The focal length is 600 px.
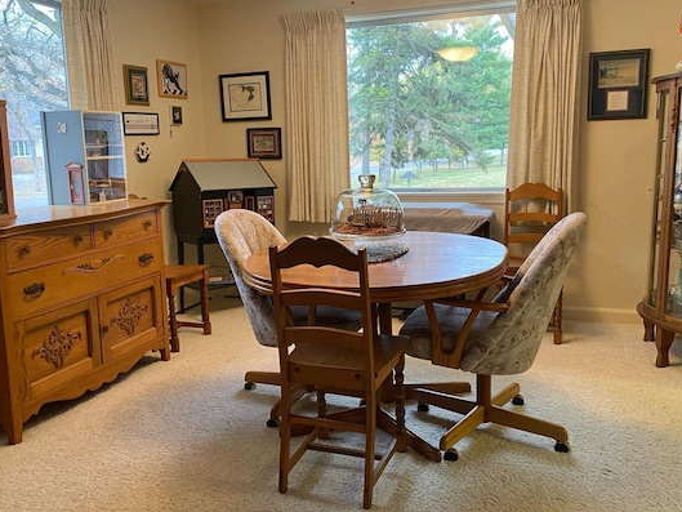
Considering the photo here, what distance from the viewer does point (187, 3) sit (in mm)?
4683

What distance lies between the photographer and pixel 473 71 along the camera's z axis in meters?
4.34

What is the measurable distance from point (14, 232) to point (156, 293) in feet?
3.47

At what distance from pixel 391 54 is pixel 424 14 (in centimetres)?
37

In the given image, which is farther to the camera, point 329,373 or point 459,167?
point 459,167

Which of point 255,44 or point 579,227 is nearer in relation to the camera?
point 579,227

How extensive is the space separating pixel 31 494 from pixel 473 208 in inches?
121

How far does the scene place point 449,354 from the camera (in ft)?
7.61

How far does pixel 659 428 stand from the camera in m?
2.60

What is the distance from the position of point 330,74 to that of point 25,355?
2.88 m

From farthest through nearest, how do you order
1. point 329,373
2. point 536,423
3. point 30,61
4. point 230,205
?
point 230,205 → point 30,61 → point 536,423 → point 329,373

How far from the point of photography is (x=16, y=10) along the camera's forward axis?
3.35 m

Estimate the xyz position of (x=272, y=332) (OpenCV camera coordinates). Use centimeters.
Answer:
(-29, 32, 256)

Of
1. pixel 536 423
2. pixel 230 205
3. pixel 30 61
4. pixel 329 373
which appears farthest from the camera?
pixel 230 205

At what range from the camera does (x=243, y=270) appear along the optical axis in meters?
2.47

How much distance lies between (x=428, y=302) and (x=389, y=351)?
0.23 meters

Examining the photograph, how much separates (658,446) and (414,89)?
2960 millimetres

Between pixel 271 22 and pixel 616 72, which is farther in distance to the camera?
pixel 271 22

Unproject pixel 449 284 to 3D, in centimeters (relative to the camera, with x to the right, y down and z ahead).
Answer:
(38, 10, 211)

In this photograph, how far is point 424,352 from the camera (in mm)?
2365

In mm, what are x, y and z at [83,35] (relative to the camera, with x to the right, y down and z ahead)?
(-1580, -1351, 3649)

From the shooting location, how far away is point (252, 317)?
2.62 m

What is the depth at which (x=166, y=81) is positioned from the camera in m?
4.49
